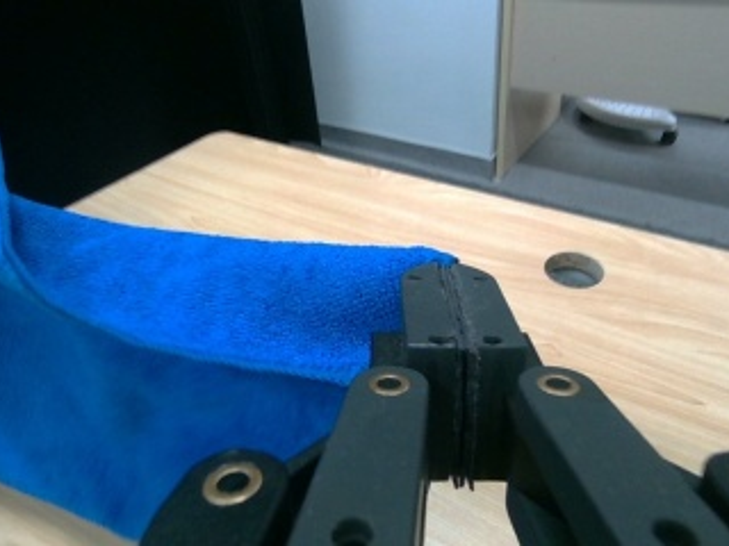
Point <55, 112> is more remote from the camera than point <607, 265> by 0.85 m.
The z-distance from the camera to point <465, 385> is 0.08 m.
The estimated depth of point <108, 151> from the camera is 1.40 m.
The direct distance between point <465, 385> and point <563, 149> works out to 1.92 m.
